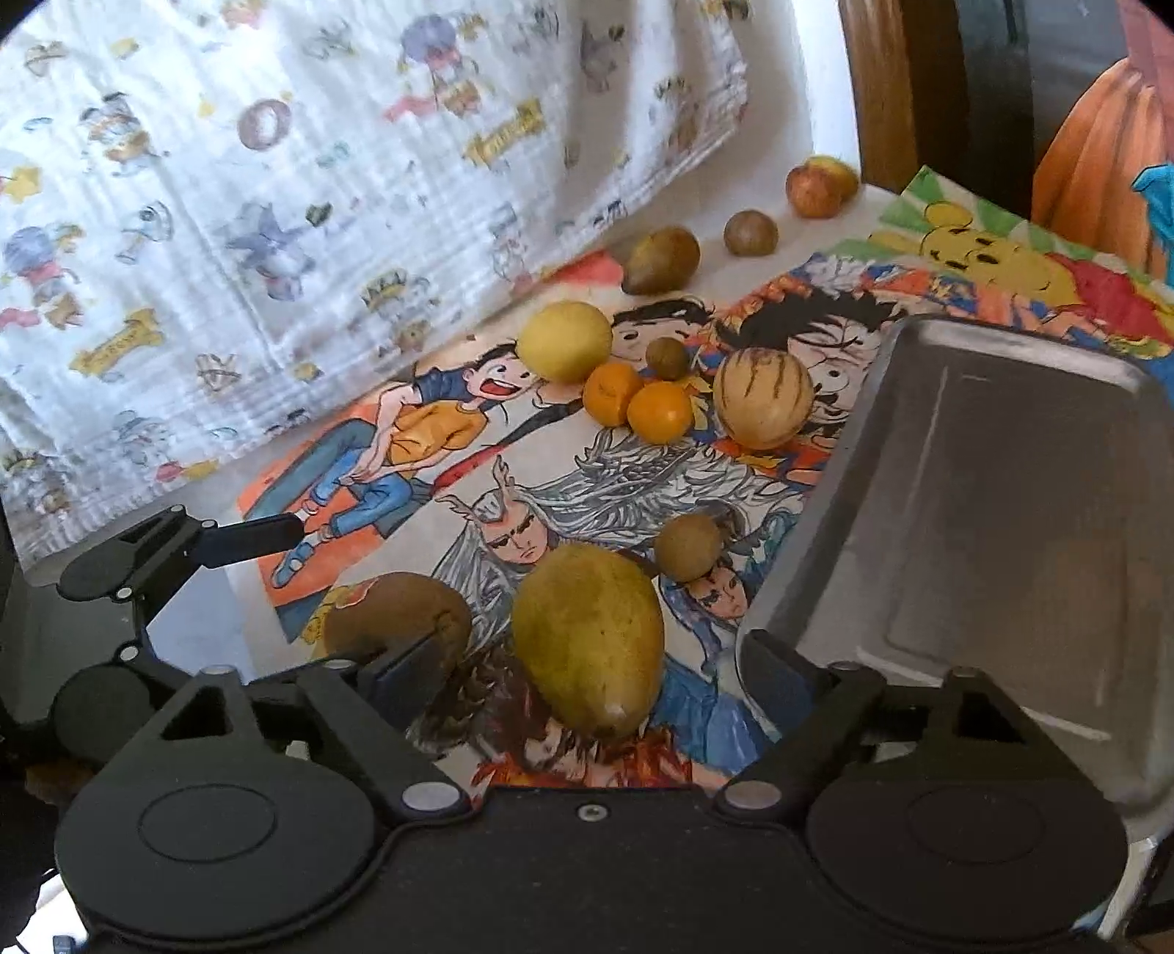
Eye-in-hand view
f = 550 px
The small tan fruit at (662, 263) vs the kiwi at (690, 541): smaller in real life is the kiwi.
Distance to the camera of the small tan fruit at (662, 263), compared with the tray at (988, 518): farther.
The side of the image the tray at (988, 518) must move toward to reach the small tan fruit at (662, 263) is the left.
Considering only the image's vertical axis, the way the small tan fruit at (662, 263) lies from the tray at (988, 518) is up.
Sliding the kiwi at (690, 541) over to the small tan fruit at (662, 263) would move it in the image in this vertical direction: up.
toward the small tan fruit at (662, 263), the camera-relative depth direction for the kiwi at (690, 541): farther
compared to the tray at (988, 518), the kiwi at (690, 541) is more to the left in this shot.
